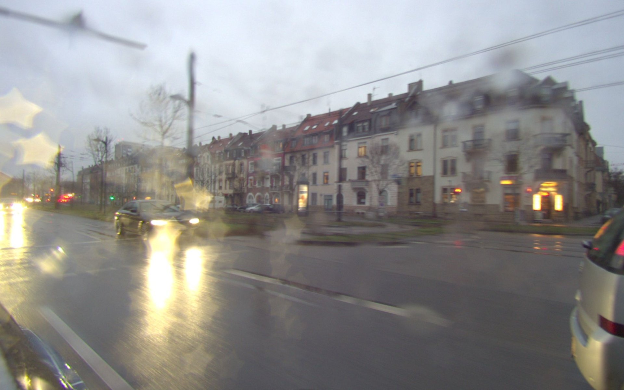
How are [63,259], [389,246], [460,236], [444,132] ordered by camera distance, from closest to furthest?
[63,259], [389,246], [460,236], [444,132]

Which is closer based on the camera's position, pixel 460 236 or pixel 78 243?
pixel 78 243

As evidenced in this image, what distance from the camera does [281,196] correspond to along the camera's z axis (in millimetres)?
59943

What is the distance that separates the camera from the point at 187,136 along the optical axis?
15.9m

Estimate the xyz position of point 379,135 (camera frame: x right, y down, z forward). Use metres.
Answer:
(10.08, -8.02, 45.49)

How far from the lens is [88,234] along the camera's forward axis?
13.1 metres

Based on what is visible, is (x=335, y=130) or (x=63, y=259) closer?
(x=63, y=259)

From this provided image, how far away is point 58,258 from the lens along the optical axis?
308 inches

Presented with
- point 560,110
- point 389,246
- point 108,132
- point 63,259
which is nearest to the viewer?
point 63,259

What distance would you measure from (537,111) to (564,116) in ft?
12.9

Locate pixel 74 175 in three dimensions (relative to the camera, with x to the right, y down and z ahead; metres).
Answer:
(-27.38, -2.05, 38.18)

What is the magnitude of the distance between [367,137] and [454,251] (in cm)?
3967

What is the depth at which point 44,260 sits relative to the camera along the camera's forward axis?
741 cm

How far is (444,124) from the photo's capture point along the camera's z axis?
3948 cm

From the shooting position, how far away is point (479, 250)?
9095mm

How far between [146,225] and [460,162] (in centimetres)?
3583

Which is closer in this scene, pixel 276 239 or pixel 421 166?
pixel 276 239

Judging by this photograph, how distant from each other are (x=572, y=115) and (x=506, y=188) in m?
11.6

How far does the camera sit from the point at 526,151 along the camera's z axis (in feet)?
109

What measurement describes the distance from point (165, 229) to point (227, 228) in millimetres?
3044

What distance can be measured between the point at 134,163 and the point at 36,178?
33130mm

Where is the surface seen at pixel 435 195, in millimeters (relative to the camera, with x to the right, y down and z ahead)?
(15737, 208, 39842)

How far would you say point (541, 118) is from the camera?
33.1 meters
